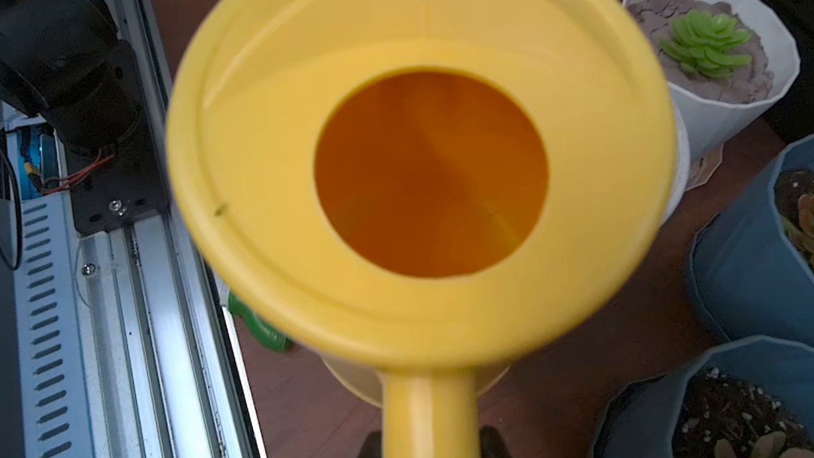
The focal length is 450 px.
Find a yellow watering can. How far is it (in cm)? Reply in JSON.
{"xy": [344, 99], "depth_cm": 8.1}
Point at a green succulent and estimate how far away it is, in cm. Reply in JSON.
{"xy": [705, 36], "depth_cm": 34.2}
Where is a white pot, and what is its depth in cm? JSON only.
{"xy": [714, 121], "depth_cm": 33.6}
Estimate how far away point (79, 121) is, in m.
0.359
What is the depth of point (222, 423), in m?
0.315
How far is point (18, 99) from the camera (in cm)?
30.8
